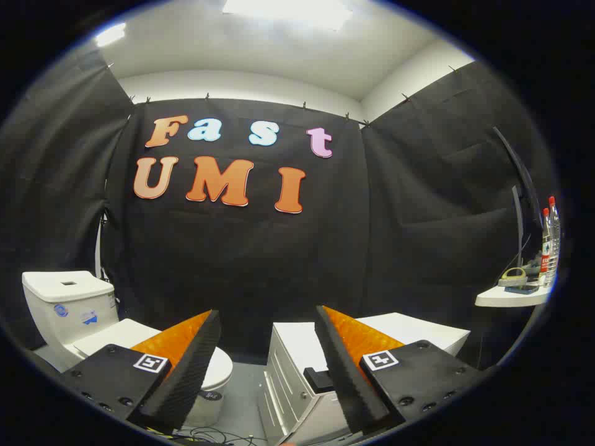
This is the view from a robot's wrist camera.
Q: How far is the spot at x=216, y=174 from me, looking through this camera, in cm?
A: 116.2 centimeters
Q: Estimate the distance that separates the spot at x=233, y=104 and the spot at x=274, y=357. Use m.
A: 1.761 meters
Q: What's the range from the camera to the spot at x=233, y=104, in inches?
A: 49.9 inches
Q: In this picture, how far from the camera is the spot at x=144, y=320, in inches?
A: 39.5 inches
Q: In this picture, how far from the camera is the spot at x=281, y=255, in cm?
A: 118.2 centimeters
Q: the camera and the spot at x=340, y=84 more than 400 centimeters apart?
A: no
